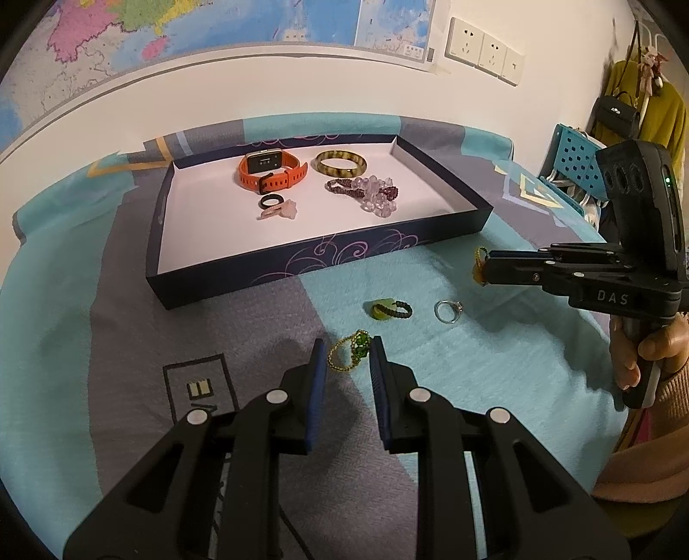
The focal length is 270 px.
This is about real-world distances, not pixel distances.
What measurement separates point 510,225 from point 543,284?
17.0 centimetres

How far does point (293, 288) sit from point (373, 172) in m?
0.194

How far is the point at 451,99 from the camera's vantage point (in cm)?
39.8

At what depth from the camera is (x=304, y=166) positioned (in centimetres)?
25.4

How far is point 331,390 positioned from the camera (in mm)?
132

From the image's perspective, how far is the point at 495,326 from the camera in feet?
0.562

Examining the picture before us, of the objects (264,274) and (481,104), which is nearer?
(264,274)

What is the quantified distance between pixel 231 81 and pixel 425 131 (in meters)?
0.337

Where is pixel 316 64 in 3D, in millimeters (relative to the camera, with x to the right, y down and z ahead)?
(-42, -299, 281)

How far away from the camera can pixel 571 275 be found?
11.2 centimetres

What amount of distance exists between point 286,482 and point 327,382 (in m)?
0.059

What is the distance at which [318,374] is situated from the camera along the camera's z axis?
0.313 feet

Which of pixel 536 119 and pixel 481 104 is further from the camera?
pixel 536 119

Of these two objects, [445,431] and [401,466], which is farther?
[401,466]

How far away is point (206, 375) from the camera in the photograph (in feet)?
0.410

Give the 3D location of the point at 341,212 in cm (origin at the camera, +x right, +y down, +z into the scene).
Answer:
(-0.4, -6.0, 23.5)

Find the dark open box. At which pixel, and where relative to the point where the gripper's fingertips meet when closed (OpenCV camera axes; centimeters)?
(327, 263), offset (-1.3, -4.5, 5.4)

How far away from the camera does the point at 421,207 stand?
261 mm
